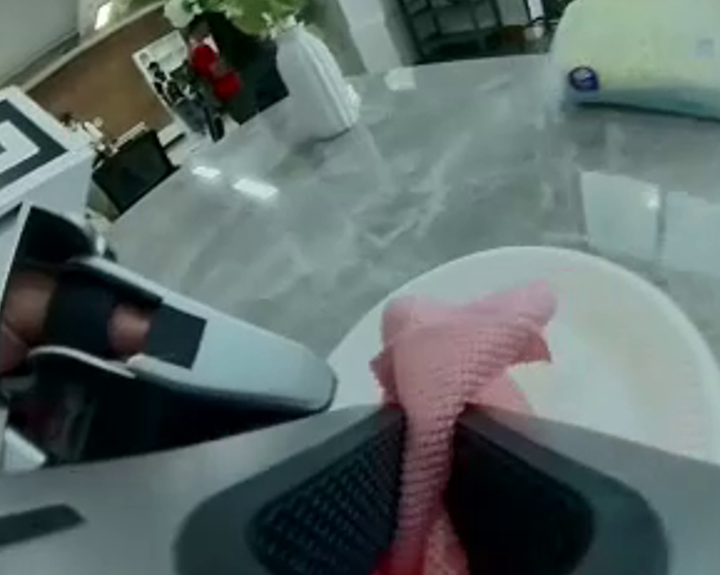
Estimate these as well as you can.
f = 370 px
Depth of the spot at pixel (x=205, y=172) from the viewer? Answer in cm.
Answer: Relative to the camera, the spot at pixel (x=205, y=172) sits at a depth of 54.4 cm.
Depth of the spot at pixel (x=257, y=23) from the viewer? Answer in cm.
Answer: Relative to the camera, the spot at pixel (x=257, y=23) sits at a depth of 33.0 cm.
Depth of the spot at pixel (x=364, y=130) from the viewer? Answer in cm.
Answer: Relative to the camera, the spot at pixel (x=364, y=130) sits at a depth of 37.5 cm.
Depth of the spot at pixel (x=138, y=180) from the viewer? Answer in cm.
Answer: Relative to the camera, the spot at pixel (x=138, y=180) sits at a depth of 217.9 cm.
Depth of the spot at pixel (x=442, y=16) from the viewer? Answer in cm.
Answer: Relative to the camera, the spot at pixel (x=442, y=16) sits at a depth of 264.1 cm.
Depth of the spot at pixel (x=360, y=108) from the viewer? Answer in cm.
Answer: Relative to the camera, the spot at pixel (x=360, y=108) sits at a depth of 43.8 cm.
